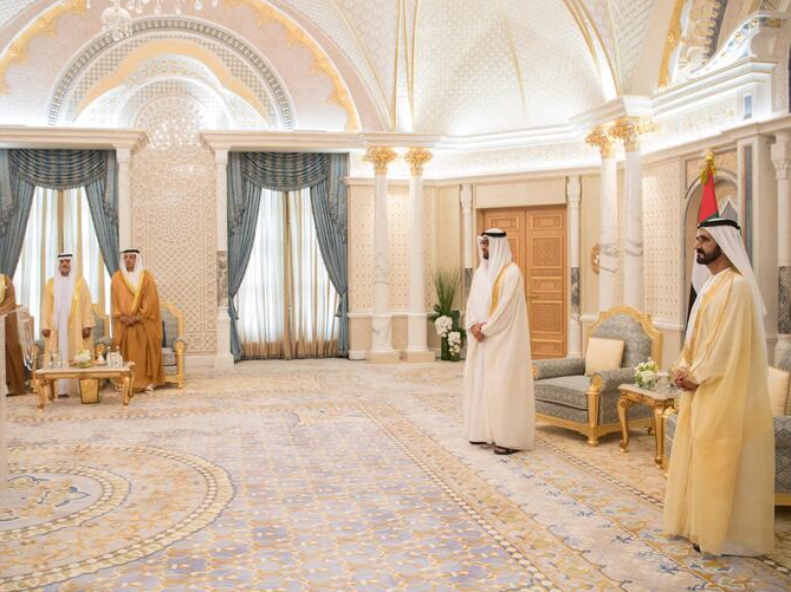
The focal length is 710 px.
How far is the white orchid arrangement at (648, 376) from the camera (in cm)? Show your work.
Endpoints: (648, 359), (648, 389)
Actual size ≈ 22.7 cm
Size in pixels = 389 - 359 = 30 px
Depth = focal length · actual size / size in pixels = 710 · 22.7 / 30 = 537.2 cm
